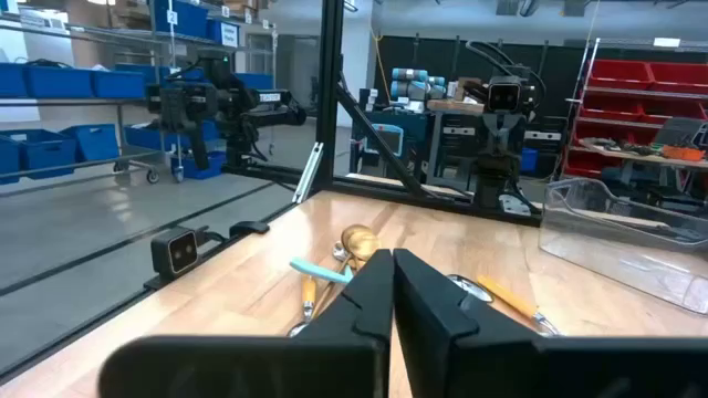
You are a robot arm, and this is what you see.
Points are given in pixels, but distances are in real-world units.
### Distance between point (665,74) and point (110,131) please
The distance is about 5.07 metres.

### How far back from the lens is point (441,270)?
Estimated at 0.50 metres.

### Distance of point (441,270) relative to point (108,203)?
roughly 2.80 metres

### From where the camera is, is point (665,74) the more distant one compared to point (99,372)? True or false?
True.

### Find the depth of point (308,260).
Approximately 0.49 metres.

